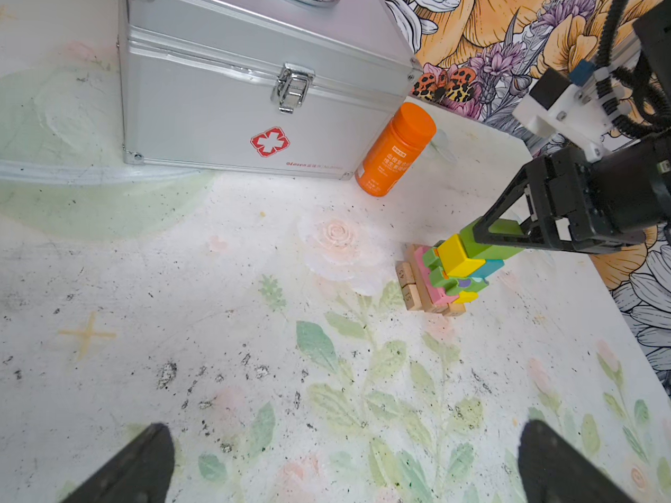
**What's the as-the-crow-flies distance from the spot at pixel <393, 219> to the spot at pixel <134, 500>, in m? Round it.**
Around 0.41 meters, point to point.

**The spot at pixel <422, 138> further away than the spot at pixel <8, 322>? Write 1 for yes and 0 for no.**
1

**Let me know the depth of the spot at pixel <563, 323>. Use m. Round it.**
About 0.53 meters.

